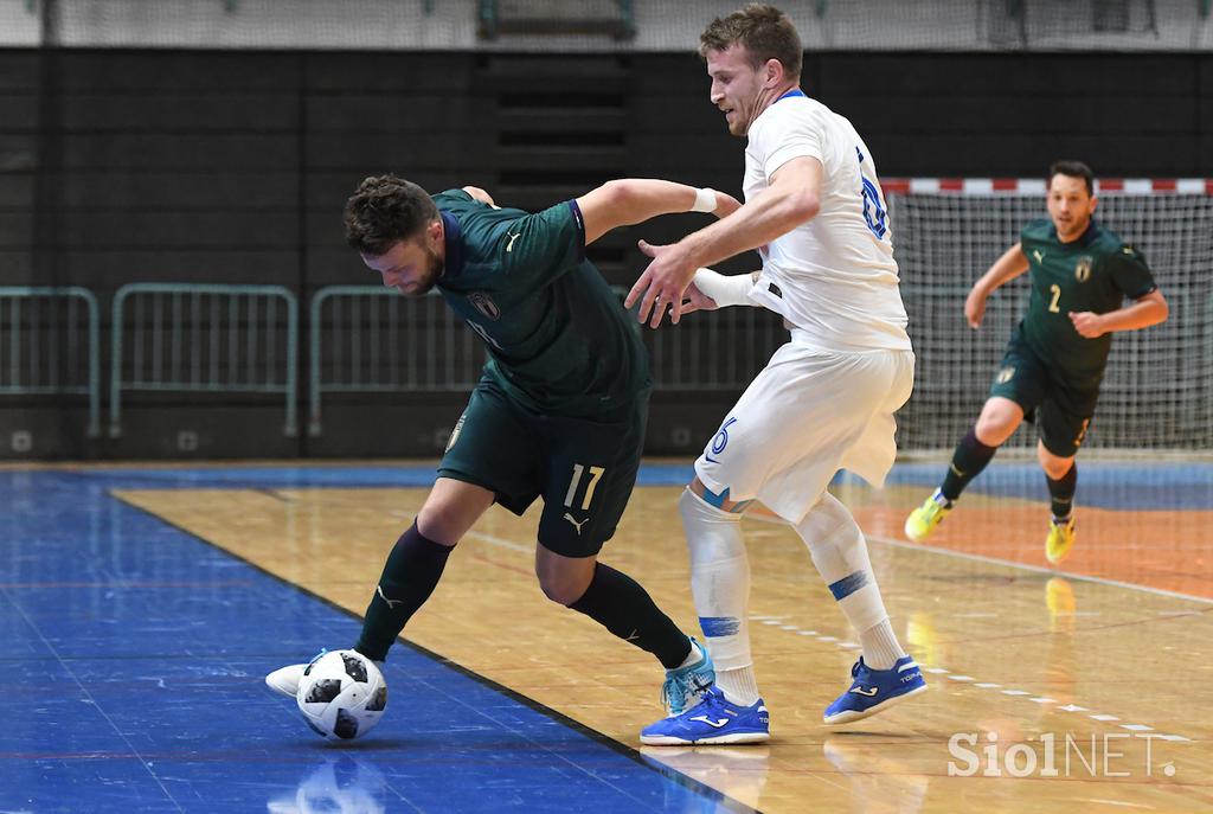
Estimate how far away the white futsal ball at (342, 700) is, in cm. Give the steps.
Edge pixels: (296, 695), (388, 695)
Physical span ~ 23.7 cm
Span in pixels = 388 - 296 = 92 px
Focal length ~ 3280 px
Depth = focal length * physical span / span in pixels = 3280 * 23.7 / 92 = 845.0 cm
